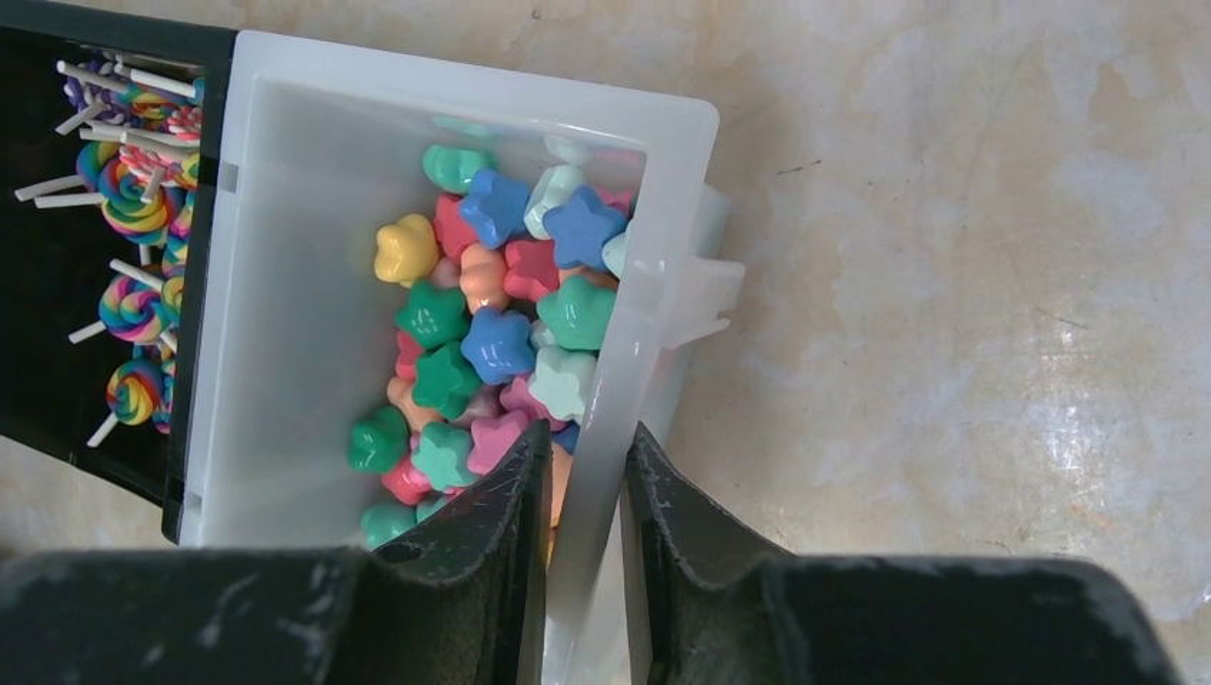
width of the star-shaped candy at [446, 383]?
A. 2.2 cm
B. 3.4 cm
A.
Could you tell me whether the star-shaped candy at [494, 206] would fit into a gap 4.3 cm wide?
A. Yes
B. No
A.
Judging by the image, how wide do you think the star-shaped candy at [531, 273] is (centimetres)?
1.5 cm
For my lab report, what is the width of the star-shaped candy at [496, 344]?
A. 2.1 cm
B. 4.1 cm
A.
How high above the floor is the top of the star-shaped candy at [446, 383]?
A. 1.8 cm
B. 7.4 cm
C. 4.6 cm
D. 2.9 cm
D.
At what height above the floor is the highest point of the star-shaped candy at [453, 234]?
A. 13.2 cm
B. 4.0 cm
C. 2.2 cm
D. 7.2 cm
C.
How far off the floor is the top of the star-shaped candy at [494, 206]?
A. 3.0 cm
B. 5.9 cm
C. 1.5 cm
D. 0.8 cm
A.
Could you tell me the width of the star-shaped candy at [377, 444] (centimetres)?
1.8 cm
